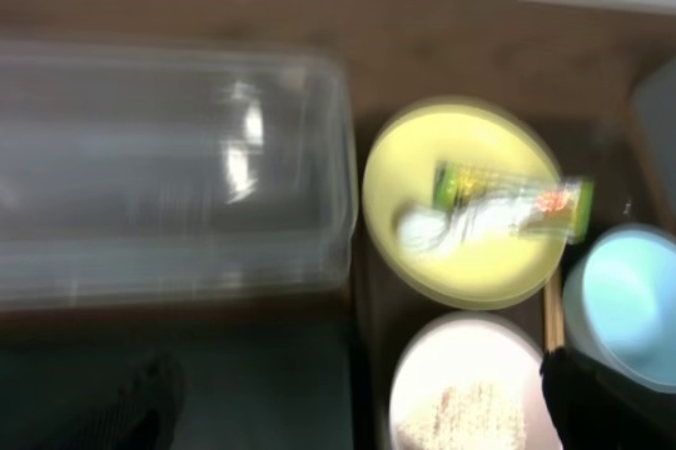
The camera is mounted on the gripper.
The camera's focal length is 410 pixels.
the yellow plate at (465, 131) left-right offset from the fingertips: 9.8 cm to the right
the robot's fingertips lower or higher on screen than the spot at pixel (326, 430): higher
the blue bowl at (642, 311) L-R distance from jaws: 24.9 cm to the right
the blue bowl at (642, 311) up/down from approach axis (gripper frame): 15.3 cm down
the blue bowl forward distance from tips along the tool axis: 21.7 cm
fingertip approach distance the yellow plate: 31.4 cm
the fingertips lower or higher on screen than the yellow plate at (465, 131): lower
